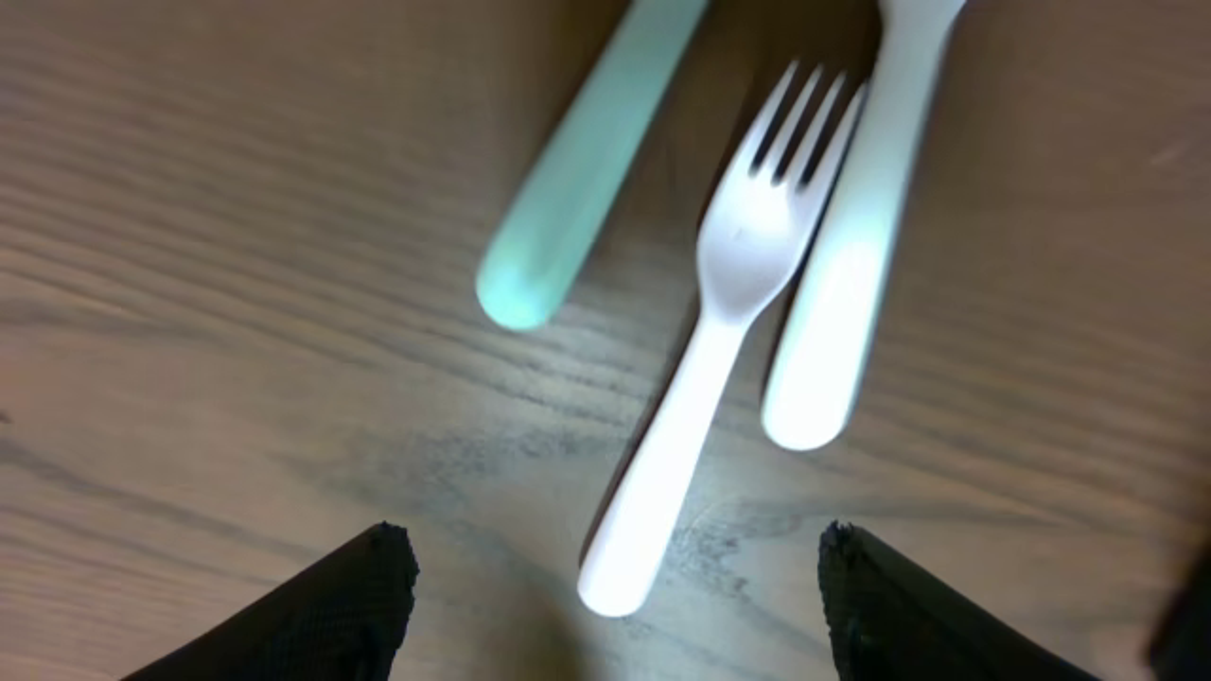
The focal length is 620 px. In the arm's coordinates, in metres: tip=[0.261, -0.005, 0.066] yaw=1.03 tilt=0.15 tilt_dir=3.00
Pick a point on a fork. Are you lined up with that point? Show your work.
Fork: at (763, 210)
Spot straight below the gripper: (623, 376)
Gap right in the image ≈ 0.033 m
Gap up in the image ≈ 0.046 m
Image right, in the arm's axes = (cos(yaw), sin(yaw)) = (cos(1.03), sin(1.03)) = (0.515, 0.857)
Image up, in the arm's axes = (-sin(yaw), cos(yaw)) = (-0.857, 0.515)
Move = gap right × image right + gap up × image up = 0.033 × (0.515, 0.857) + 0.046 × (-0.857, 0.515) = (-0.022, 0.052) m
New position = tip + move = (0.261, -0.005) + (-0.022, 0.052) = (0.239, 0.047) m
Distance to move = √((-0.022)² + 0.052²) = 0.056 m
Lined up (within 0.02 m)? 0.056 ≥ 0.02, so no
